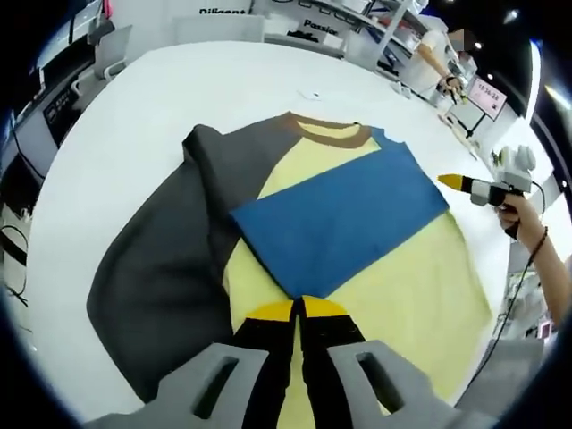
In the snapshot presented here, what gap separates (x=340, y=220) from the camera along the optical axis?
0.163m

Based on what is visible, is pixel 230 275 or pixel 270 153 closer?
pixel 230 275

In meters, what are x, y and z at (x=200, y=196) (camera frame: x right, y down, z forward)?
(-0.071, -0.014, 0.137)

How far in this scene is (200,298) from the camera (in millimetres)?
104

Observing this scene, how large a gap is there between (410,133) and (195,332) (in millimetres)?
538

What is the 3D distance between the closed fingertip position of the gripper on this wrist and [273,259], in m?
0.022

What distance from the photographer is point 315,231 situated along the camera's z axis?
0.150 meters

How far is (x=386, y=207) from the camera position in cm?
19.1

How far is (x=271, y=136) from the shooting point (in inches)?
7.86

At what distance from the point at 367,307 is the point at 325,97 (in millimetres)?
356

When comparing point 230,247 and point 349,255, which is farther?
point 349,255

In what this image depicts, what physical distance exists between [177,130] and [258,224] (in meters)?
0.157

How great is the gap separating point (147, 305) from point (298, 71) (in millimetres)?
533

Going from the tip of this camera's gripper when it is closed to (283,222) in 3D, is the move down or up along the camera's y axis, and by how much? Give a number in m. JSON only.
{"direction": "up", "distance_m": 0.044}

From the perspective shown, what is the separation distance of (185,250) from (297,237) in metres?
0.083

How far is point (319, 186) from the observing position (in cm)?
17.7

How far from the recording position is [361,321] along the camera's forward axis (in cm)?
12.5

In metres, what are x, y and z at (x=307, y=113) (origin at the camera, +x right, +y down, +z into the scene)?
(0.026, -0.152, 0.258)

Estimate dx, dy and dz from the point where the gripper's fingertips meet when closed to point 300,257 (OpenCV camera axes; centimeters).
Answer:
(1.0, -1.9, 1.1)

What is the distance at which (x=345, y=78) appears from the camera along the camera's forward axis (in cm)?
47.5

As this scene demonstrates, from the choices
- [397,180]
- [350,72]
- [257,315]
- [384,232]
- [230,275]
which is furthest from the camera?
[350,72]

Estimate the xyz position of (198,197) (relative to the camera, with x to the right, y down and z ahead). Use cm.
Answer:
(-7.2, -1.4, 13.7)

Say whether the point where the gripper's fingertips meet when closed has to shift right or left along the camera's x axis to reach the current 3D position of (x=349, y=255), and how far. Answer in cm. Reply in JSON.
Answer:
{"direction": "right", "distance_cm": 5.1}

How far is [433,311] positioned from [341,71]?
2.375 feet

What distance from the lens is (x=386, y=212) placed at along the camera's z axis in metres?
0.187

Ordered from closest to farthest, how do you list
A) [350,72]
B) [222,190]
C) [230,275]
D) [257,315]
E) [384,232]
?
1. [257,315]
2. [230,275]
3. [222,190]
4. [384,232]
5. [350,72]

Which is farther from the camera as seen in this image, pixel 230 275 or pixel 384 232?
pixel 384 232
